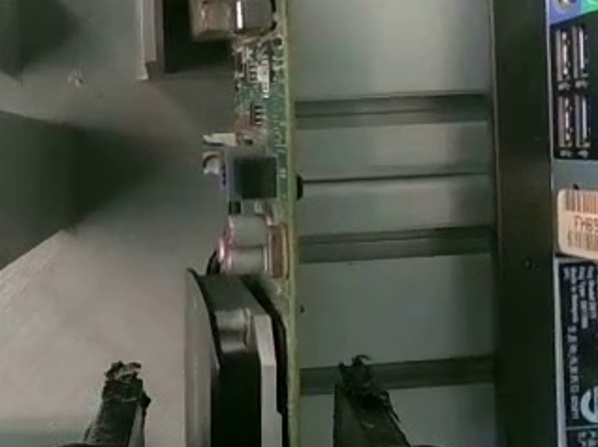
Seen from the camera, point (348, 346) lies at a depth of 23 centimeters.
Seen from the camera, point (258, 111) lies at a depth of 15 centimeters.
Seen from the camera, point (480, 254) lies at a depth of 23 centimeters.
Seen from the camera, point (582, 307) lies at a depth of 22 centimeters.
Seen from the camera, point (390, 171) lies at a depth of 22 centimeters.
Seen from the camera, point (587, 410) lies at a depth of 22 centimeters.
